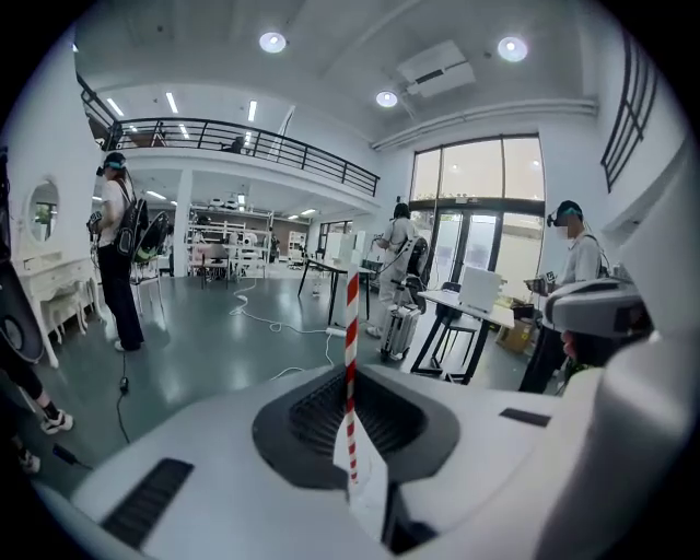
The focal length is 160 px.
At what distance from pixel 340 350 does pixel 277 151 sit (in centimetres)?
551.9

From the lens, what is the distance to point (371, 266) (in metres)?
5.924

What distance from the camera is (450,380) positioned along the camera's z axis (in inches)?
51.57

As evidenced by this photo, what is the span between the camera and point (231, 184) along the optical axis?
3.887 metres

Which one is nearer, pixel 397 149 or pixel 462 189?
pixel 462 189

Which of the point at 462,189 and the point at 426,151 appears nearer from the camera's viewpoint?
the point at 462,189

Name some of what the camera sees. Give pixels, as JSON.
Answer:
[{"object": "straw", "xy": [352, 361]}]

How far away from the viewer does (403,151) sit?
4.802m

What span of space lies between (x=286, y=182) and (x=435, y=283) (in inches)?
199.53

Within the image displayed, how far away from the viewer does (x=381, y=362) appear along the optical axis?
159.3cm

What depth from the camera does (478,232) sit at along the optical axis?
3.489m

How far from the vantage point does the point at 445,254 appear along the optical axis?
13.745 feet

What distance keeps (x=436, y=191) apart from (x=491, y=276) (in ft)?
14.680

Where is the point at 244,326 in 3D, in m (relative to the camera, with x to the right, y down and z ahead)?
(-1.304, 0.575, 1.838)

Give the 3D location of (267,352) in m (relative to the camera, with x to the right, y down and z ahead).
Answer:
(-0.802, 0.715, 1.469)

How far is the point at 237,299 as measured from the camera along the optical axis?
262.8 centimetres

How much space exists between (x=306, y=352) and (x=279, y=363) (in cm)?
30.8

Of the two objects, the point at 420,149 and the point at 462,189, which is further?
the point at 420,149
